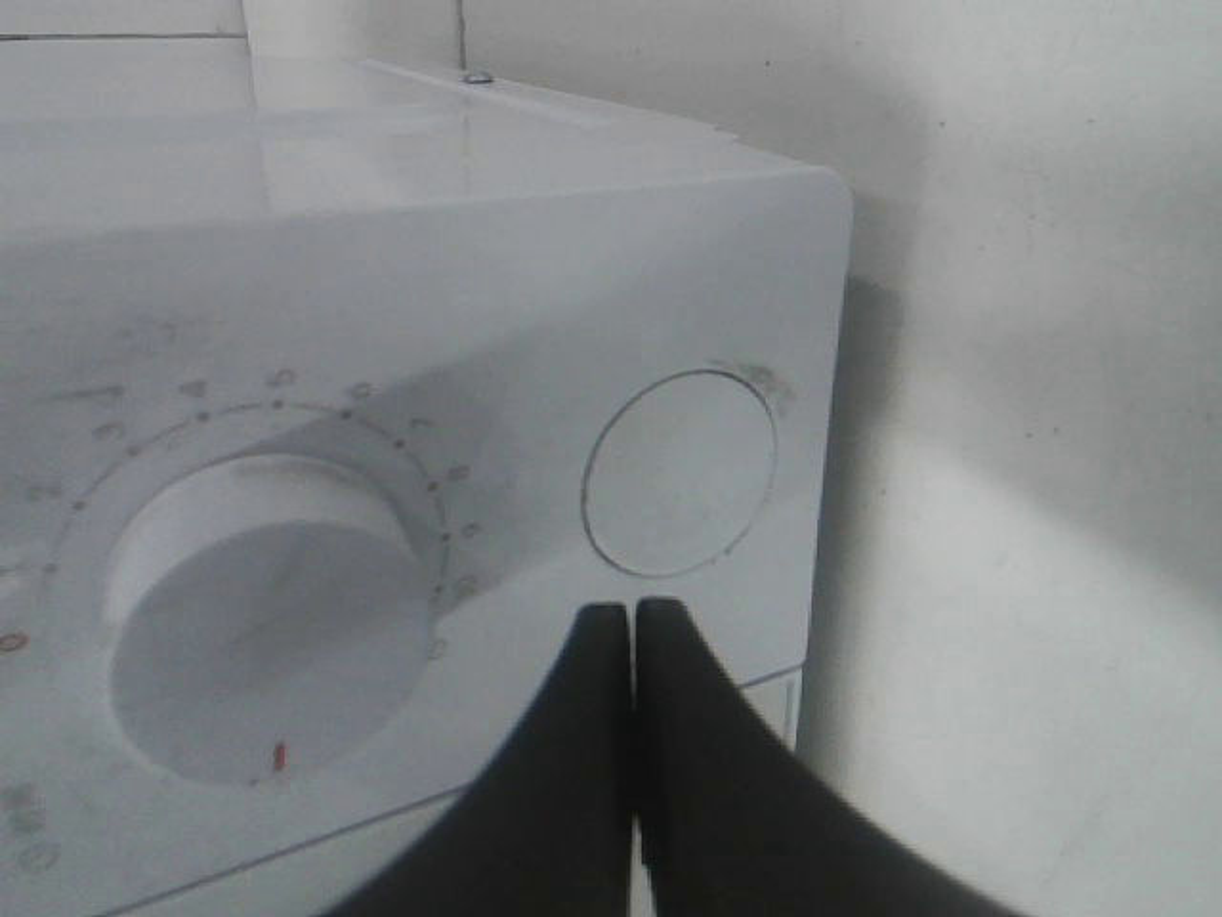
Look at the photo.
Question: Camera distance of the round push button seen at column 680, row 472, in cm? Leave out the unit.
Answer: 14.9

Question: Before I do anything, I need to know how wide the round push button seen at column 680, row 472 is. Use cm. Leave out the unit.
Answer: 3.6

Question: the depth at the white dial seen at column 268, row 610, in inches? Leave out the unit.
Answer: 4.3

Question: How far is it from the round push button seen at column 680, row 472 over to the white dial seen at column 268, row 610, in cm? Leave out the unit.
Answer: 6.5

